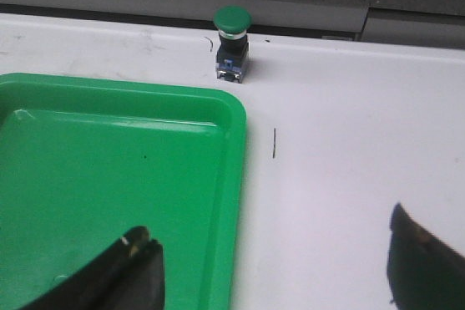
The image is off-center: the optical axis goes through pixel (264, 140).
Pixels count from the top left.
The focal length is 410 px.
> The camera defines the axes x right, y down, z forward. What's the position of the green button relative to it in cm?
(-3.2, -12.0, 41.3)
